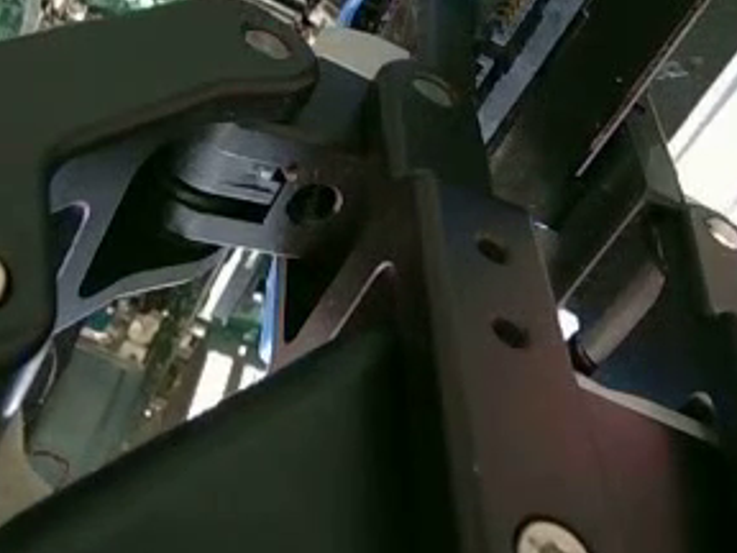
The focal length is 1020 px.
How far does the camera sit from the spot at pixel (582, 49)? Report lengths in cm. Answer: approximately 13.3 cm
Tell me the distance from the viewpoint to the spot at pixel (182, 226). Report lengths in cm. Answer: approximately 10.9 cm
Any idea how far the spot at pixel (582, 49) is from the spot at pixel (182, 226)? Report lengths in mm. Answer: approximately 60 mm
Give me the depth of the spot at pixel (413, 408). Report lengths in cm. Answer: approximately 7.9 cm
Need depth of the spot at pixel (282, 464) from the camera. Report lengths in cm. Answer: approximately 7.2 cm
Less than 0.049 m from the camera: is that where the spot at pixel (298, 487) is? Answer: no
